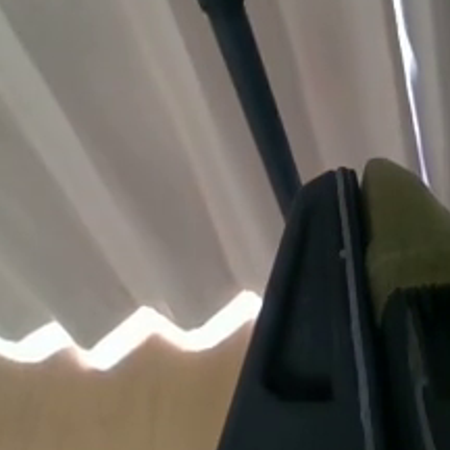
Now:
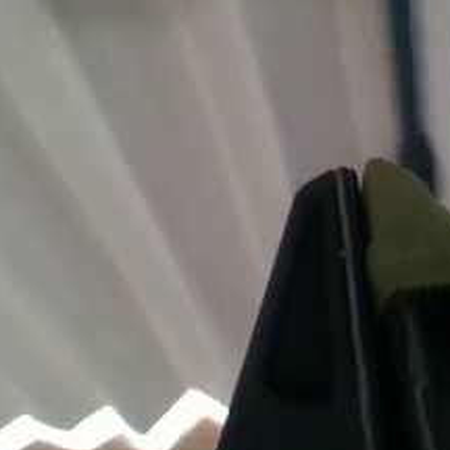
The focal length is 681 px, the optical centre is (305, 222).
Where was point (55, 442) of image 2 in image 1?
[2, 353]
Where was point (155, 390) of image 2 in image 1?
[100, 306]
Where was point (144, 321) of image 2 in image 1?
[67, 214]
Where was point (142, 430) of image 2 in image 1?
[87, 345]
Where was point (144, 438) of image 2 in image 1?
[89, 353]
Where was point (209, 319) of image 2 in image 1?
[137, 215]
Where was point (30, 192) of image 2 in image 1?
out of view
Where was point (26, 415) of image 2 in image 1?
out of view
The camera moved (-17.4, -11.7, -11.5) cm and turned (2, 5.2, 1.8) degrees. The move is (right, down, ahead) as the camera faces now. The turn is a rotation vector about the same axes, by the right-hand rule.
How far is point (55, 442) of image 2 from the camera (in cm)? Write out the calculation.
Match in image 1: (2, 353)
Lens distortion: small
Without the rotation = (2, 353) rotated by (-2, -5.2, -1.8) degrees = (-73, 396)
Parallax in x = -73 - 55 = -128 px
Pixels from centre = -73 - 305 = -378 px
Depth = (focal length * move right - pixels from centre * move ahead) / parallax = (681 * (-17.4) - (-378) * (-11.5)) / (-128) = (-11849.4 - 4347) / (-128) = -16196.4 / (-128) = 126.5 cm
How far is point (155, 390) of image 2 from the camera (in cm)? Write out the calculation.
Match in image 1: (100, 306)
Lens distortion: small
Without the rotation = (100, 306) rotated by (-2, -5.2, -1.8) degrees = (32, 341)
Parallax in x = 32 - 155 = -123 px
Pixels from centre = 32 - 305 = -273 px
Depth = (focal length * move right - pixels from centre * move ahead) / parallax = (681 * (-17.4) - (-273) * (-11.5)) / (-123) = (-11849.4 - 3139.5) / (-123) = -14988.9 / (-123) = 121.9 cm
